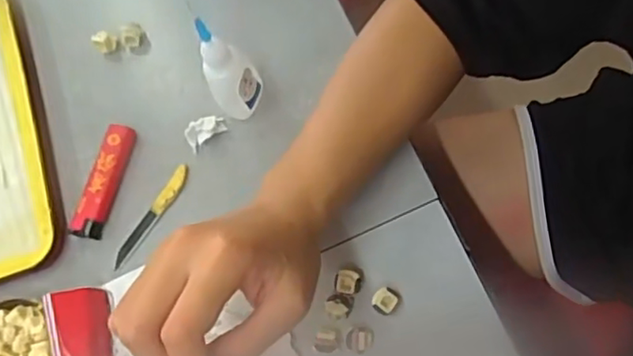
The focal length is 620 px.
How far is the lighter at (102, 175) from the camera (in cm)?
41.6
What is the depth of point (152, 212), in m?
0.408
